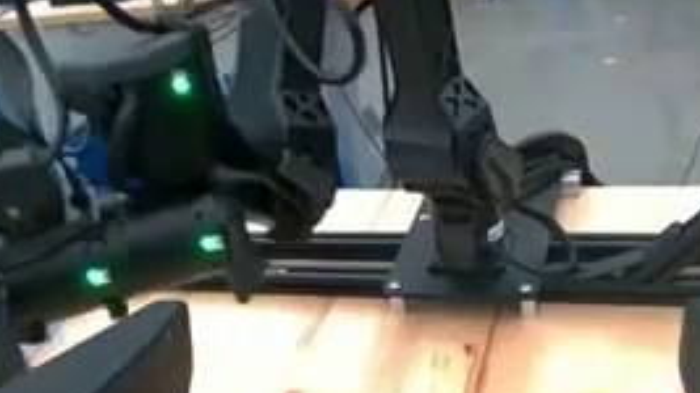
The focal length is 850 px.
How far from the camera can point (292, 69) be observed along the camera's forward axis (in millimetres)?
468

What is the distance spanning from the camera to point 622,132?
2.894 metres

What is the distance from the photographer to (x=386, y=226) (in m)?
0.813

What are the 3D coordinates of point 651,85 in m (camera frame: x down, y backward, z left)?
(-0.422, -3.186, -1.143)

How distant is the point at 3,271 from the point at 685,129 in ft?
9.037

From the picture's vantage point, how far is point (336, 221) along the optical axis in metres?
0.842

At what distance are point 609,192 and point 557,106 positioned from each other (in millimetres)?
2448

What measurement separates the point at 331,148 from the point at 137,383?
15.69 inches

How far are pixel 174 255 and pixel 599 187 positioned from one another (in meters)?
0.515

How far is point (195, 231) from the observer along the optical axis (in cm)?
43.7

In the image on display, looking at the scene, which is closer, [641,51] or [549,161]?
[549,161]

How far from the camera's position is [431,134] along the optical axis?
0.619 meters

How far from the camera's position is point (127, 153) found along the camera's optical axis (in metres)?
0.419

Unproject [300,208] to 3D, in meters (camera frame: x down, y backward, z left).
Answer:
(0.007, -0.473, 0.027)

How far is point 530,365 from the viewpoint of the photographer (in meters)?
0.618

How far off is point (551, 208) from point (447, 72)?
0.237 m

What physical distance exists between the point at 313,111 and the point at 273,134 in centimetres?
3.4

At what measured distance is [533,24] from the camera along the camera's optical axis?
406.0 cm

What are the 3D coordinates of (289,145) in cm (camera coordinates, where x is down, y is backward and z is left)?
(-2.7, -45.5, 3.2)
